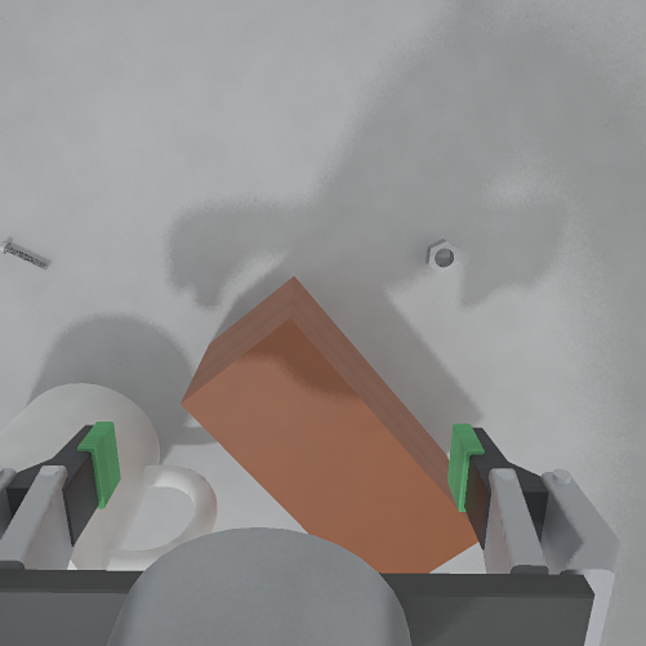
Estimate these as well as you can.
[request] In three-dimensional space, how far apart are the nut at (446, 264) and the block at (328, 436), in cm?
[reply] 9.4
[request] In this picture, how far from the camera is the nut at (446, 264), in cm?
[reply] 24.0
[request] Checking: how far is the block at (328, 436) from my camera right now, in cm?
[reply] 20.2
